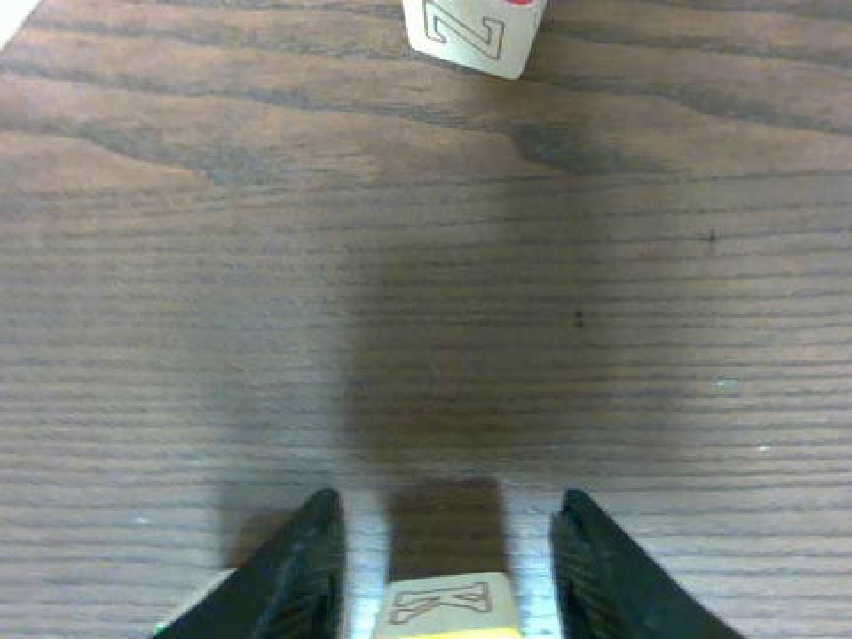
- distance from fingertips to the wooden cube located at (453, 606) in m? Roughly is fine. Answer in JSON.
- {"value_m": 0.03}
